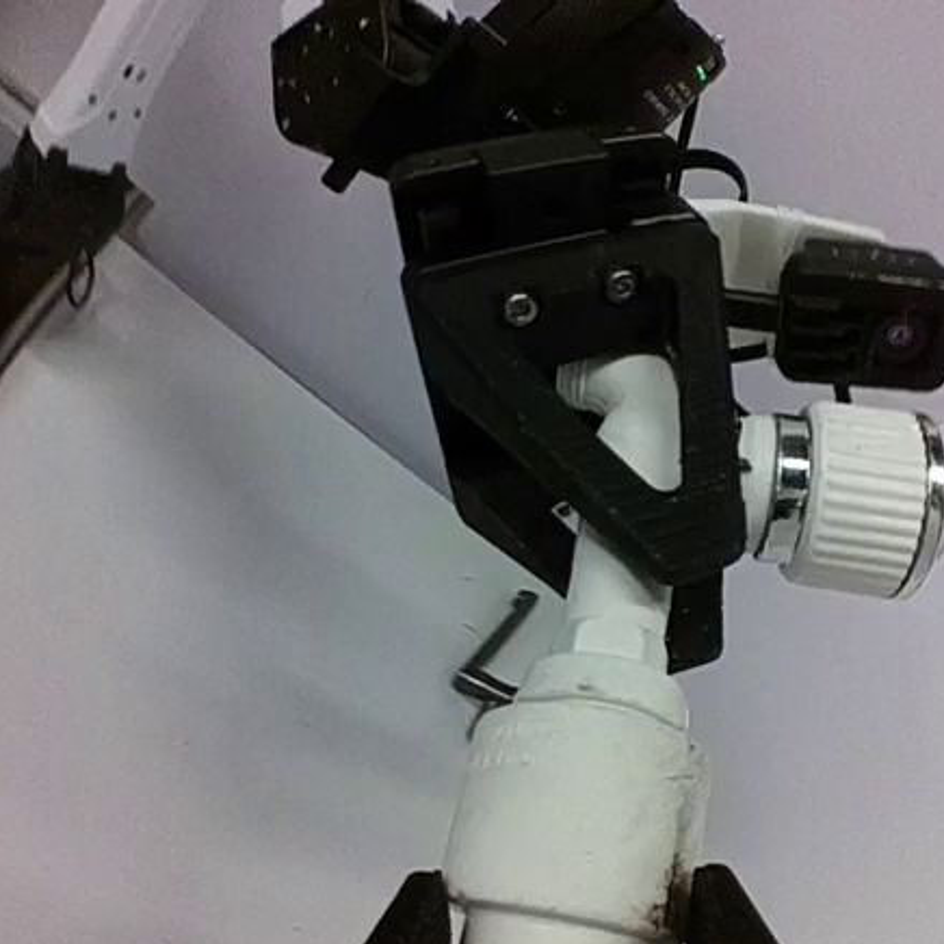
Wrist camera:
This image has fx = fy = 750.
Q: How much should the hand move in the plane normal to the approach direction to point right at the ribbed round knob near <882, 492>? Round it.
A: 5 cm to the right, then 4 cm up
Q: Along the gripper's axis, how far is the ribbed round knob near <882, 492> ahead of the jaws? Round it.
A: approx. 5 cm
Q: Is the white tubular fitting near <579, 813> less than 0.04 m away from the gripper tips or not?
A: yes
